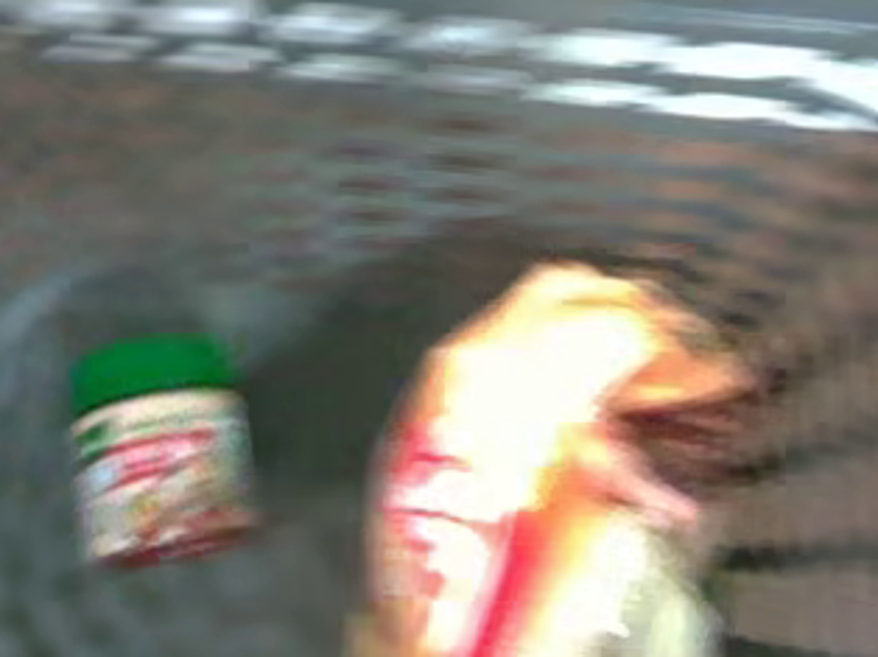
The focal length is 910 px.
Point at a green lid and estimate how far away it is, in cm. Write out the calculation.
Pixel: (157, 364)
Opposite edges: (72, 382), (224, 356)
Apparent size = sqrt((224 - 72)^2 + (382 - 356)^2) = 154 px
Physical size ≈ 6.3 cm
Depth = focal length * physical size / apparent size = 910 * 6.3 / 154 = 37.2 cm
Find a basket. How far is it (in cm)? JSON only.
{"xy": [51, 99], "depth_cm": 29.7}
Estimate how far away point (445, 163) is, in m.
0.302
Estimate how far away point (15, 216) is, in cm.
38.4
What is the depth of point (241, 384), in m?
0.431
